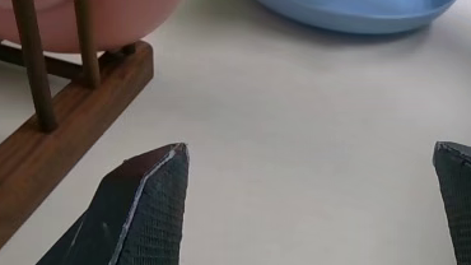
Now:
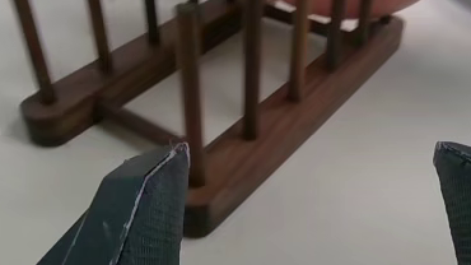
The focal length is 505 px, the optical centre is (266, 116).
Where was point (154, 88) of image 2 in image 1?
out of view
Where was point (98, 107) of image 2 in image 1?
out of view
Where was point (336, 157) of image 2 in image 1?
hidden
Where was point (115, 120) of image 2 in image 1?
out of view
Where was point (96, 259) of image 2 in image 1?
on the gripper
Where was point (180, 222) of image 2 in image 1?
on the gripper
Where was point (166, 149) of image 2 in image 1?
on the gripper
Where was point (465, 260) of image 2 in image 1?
on the gripper
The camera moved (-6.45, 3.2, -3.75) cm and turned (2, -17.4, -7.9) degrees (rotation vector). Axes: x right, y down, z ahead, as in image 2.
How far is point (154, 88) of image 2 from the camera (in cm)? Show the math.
In image 1: out of view, so can't triangulate
Depth: about 30.0 cm
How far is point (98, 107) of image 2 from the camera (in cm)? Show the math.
In image 1: out of view, so can't triangulate
Depth: about 26.7 cm
